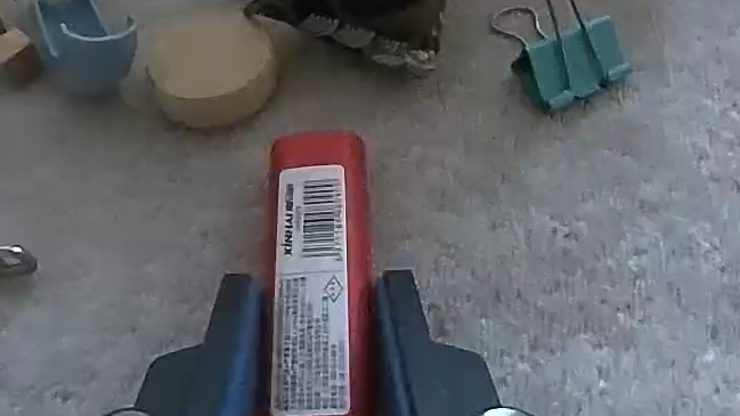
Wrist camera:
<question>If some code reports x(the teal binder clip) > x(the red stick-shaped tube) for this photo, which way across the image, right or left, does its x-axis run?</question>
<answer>right</answer>
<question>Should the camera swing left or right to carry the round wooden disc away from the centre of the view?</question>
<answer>right</answer>
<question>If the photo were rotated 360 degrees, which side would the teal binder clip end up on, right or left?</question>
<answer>right</answer>
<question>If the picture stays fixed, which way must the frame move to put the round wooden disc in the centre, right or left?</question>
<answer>left</answer>
